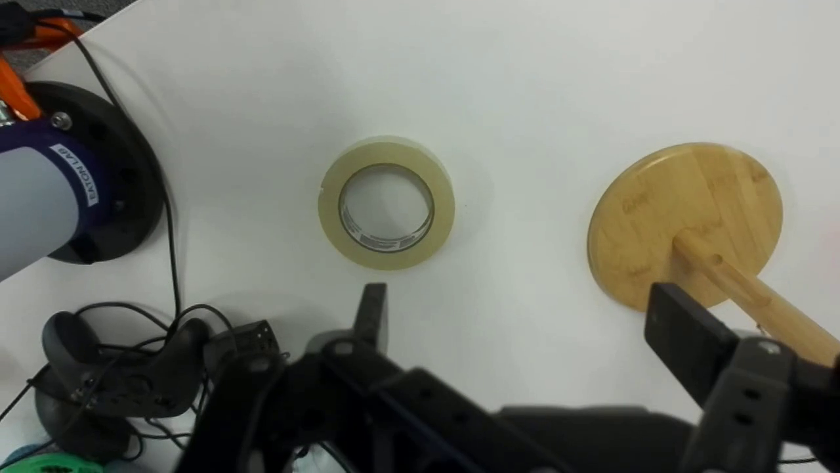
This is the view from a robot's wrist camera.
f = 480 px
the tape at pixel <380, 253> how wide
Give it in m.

0.114 metres

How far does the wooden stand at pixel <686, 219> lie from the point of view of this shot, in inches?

16.5 inches

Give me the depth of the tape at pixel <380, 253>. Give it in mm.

430 millimetres

